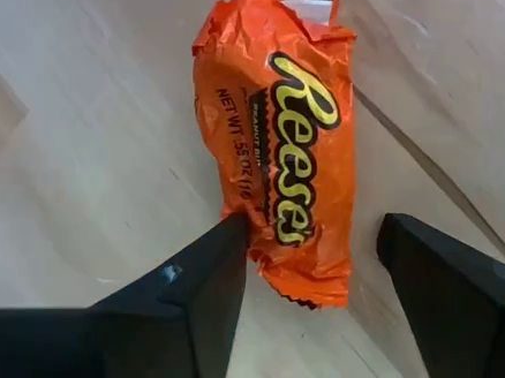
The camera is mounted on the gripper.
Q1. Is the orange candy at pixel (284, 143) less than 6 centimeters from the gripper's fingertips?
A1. Yes

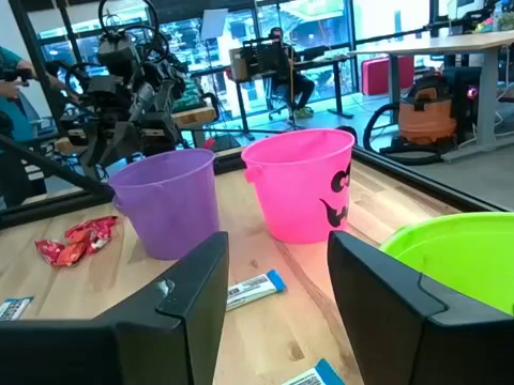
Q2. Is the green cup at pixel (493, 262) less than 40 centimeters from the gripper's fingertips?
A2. Yes

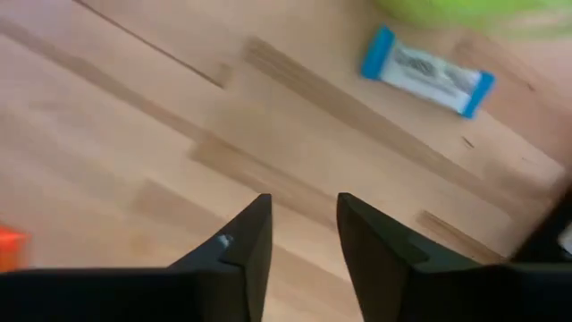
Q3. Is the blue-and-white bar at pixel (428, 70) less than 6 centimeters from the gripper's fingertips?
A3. No

